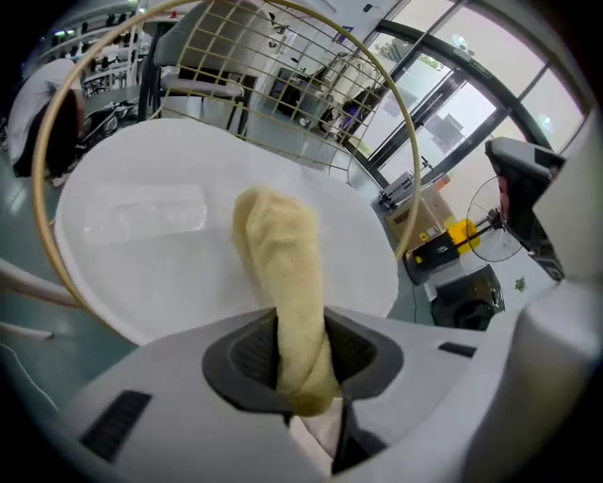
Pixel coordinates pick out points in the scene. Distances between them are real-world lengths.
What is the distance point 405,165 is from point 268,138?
2097mm

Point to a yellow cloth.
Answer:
(284, 274)

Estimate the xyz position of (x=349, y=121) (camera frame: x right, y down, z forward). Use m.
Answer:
(0.837, -1.998, 1.939)

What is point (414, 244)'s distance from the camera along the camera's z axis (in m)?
1.396

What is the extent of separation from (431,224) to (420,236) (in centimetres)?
18.8

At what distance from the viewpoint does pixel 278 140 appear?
1356mm

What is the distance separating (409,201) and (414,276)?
85.0 cm

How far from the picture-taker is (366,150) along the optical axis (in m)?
2.151

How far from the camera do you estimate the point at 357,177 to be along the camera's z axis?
1891mm

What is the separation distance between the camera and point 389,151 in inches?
74.69

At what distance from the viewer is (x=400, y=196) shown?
154.0cm

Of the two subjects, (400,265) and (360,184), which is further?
(360,184)

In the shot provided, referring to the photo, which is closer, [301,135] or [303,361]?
[303,361]

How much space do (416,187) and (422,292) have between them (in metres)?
1.778

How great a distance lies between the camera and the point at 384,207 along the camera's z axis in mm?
1806

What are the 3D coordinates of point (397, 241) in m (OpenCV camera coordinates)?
(1.149, 0.040, 1.489)

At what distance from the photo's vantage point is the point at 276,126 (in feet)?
5.078

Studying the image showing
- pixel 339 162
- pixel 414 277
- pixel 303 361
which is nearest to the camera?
pixel 303 361
